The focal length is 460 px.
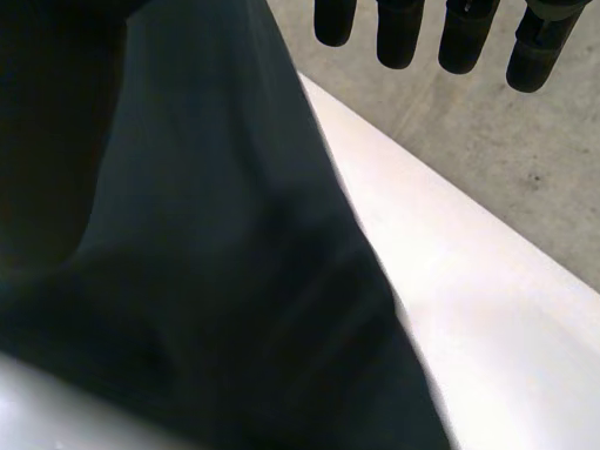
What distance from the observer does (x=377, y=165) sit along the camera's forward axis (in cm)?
62.2

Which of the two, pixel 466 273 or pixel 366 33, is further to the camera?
pixel 366 33

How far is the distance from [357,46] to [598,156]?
0.391 meters

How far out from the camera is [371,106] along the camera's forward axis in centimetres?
76.4

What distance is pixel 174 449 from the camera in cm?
22.1

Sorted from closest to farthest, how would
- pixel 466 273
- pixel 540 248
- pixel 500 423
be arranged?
pixel 500 423
pixel 466 273
pixel 540 248

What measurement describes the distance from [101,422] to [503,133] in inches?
24.56

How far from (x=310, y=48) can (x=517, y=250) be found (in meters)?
0.478

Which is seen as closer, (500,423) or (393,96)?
(500,423)

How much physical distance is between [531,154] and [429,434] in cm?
49.9

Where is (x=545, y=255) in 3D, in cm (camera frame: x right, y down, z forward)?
(34.6, 4.3, 63.9)

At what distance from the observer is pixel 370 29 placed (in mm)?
726

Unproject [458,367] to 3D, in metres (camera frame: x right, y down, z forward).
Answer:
(0.124, 0.111, 0.357)

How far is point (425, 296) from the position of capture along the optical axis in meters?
0.413

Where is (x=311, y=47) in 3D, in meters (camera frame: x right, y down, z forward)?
(0.021, -0.306, 0.800)

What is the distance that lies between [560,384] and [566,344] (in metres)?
0.075

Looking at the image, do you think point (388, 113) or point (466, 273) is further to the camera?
point (388, 113)

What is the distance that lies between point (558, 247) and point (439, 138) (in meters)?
0.236

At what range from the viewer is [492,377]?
0.365 m

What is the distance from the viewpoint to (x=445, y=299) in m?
0.424

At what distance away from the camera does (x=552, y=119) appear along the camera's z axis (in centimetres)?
61.2

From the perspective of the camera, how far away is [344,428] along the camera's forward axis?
23.9cm

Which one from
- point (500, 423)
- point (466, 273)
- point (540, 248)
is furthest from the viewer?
point (540, 248)
